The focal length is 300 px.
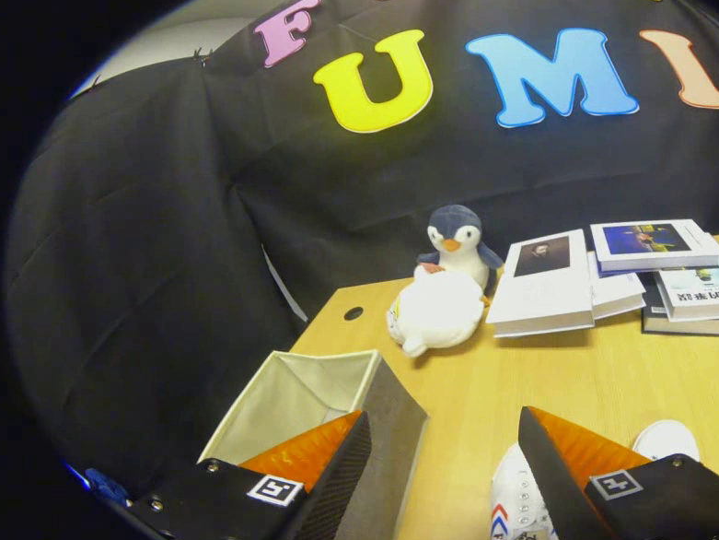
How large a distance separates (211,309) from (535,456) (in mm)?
1023

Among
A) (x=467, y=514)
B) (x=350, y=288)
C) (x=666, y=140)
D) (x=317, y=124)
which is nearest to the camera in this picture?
(x=467, y=514)

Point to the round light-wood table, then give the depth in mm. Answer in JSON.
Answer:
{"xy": [674, 387], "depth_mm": 196}

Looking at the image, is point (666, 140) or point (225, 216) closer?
point (666, 140)

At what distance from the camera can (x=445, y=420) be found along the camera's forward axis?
370mm

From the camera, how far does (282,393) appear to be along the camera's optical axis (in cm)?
42.2

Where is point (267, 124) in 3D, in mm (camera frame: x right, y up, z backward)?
(-336, 538, -857)

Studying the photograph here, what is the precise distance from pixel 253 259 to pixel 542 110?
1051 mm

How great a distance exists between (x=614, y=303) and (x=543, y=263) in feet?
0.561

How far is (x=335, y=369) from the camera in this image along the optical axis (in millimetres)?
381

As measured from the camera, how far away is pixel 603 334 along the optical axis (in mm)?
348

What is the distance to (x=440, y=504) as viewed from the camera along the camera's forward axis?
250 mm

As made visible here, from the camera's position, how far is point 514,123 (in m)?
0.561

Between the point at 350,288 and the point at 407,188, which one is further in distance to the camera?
the point at 350,288

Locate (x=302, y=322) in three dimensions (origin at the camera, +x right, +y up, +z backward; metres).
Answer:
(-0.249, -0.247, -1.253)

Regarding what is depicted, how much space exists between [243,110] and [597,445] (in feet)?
3.878

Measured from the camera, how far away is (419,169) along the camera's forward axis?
740 mm

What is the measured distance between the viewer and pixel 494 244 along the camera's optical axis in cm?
74.5
